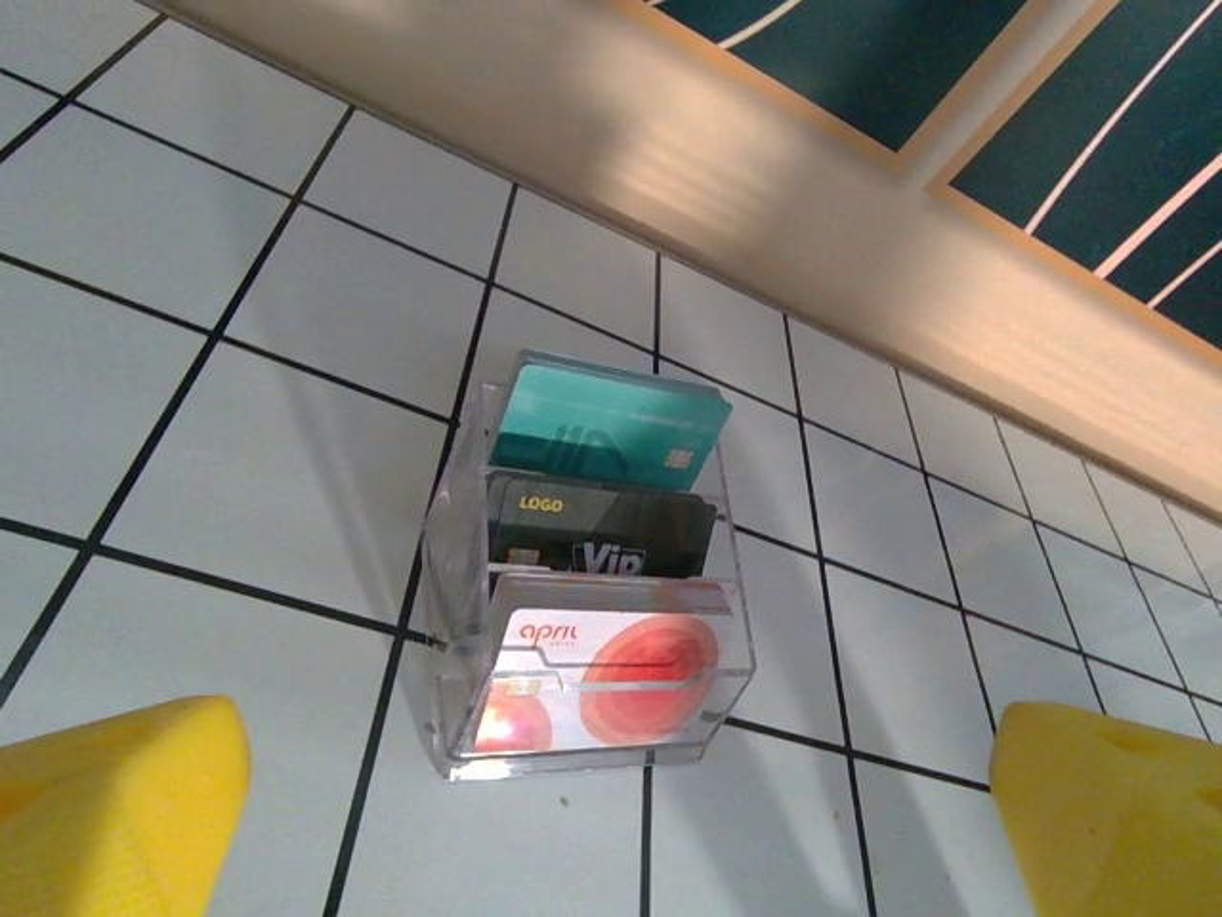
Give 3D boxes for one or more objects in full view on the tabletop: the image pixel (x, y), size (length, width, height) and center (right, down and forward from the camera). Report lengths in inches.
- clear acrylic card holder: [529, 669]; [4.5, 4.1, 2.2]; [-0.4, 1.9, 10.8] in

